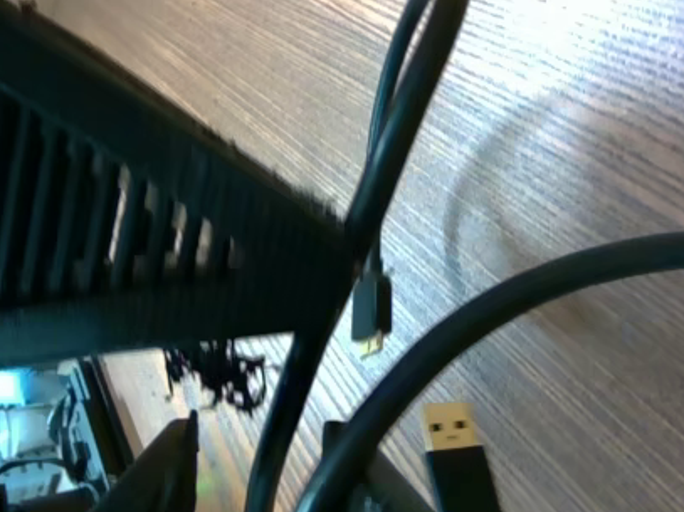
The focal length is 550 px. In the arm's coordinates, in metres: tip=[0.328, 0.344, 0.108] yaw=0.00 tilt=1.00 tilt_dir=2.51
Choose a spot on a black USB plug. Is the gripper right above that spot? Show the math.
Black USB plug: pixel (464, 489)
Spot straight below the gripper: (567, 383)
Gap right in the picture ≈ 0.001 m
Gap up in the picture ≈ -0.019 m
Picture right, in the arm's axes = (cos(yaw), sin(yaw)) = (cos(0.00), sin(0.00)) = (1.000, 0.000)
Picture up, in the arm's axes = (-sin(yaw), cos(yaw)) = (0.000, 1.000)
Move = gap right · picture right + gap up · picture up = 0.001 · (1.000, 0.000) + (-0.019) · (0.000, 1.000) = (0.001, -0.019) m
New position = tip + move = (0.328, 0.344) + (0.001, -0.019) = (0.329, 0.325) m
Length of the move = √(0.001² + (-0.019)²) = 0.019 m
Lined up (within 0.02 m)? 0.019 < 0.02, so yes
